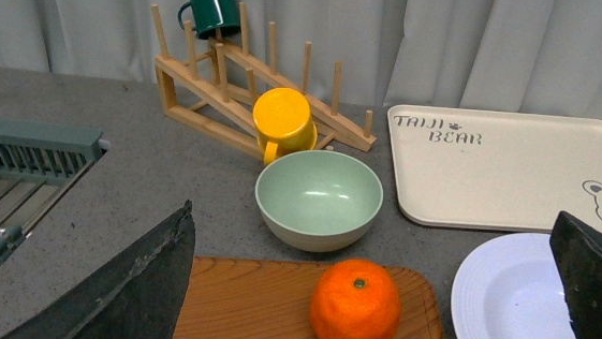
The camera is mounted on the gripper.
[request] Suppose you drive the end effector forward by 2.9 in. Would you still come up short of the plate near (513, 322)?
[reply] Yes
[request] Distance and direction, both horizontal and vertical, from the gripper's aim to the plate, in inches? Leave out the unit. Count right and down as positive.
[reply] [+6.3, +10.7]
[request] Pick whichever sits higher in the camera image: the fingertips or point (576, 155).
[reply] Point (576, 155)
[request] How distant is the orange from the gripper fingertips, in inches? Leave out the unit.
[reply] 9.5
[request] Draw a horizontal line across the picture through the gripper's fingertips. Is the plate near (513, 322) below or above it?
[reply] Below
